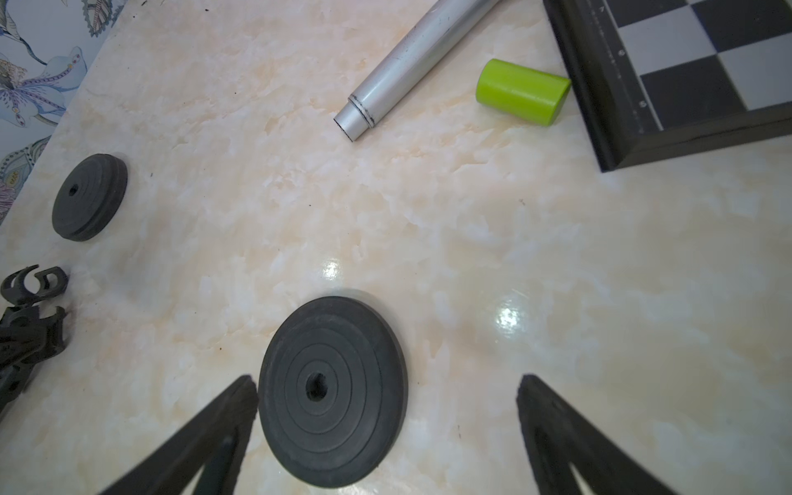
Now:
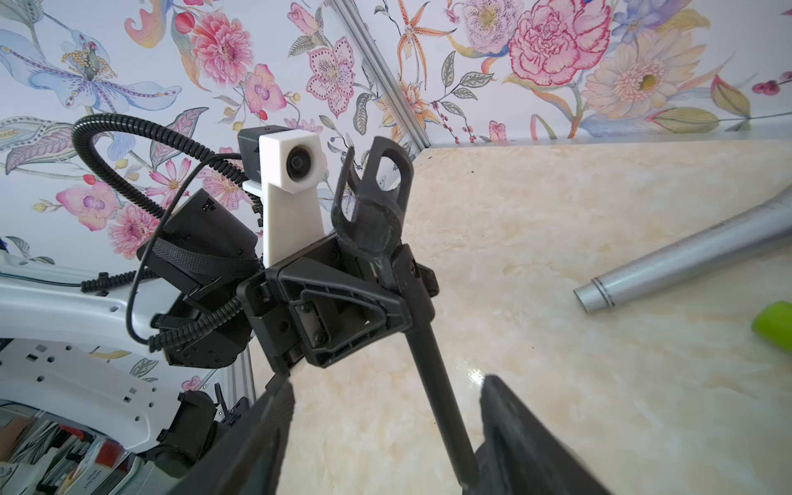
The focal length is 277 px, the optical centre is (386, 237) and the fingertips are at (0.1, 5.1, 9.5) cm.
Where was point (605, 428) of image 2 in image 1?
[384, 253]
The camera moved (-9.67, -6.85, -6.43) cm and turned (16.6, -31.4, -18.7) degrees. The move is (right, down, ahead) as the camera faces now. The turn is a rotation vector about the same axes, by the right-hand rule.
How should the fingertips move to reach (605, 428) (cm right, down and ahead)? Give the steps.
In image 1: (384, 253)
Lens distortion: small
Without the rotation = (384, 253) rotated by (-16.6, 31.4, 18.7) degrees = (534, 375)
Parallax in x = 534 − 605 = -71 px
Pixels from centre = 534 − 386 = 148 px
Depth = (focal length × move right − pixels from centre × move ahead) / parallax = (277 × (-9.67) − 148 × (-6.43)) / (-71) = (-2678.59 − (-951.64)) / (-71) = -1726.95 / (-71) = 24.3 cm
Right of the camera ≈ 19.2 cm
Down from the camera ≈ 15.6 cm
Offset = (right, down, depth) − fingertips = (19.2, 15.6, 24.3) − (0.1, 5.1, 9.5) = (19.1, 10.5, 14.8) cm
Between the fingers? no
